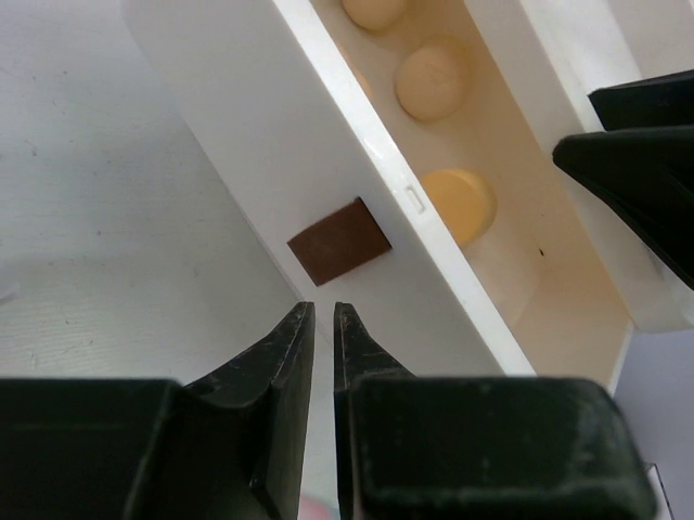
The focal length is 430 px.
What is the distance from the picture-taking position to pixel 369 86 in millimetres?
228

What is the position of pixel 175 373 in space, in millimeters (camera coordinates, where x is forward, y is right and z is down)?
(290, -112, 75)

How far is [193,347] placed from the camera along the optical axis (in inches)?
11.90

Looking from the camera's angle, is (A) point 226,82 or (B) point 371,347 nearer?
(B) point 371,347

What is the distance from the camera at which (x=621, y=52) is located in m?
0.28

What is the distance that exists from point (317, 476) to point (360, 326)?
26.5cm

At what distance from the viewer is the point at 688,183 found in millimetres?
151

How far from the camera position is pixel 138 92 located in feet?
1.06

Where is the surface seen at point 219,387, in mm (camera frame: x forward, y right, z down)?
(75, -21, 22)

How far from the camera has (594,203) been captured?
187mm

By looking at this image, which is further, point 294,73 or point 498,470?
point 294,73

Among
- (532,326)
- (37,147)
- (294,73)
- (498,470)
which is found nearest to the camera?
(498,470)

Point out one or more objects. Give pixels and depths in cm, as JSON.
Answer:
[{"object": "knob", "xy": [341, 241], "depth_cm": 14.4}]

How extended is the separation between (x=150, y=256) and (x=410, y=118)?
0.653 feet

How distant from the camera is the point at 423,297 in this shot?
0.14 metres

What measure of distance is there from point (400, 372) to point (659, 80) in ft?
0.58

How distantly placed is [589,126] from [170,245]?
26.8 centimetres

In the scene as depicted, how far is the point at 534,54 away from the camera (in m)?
0.17
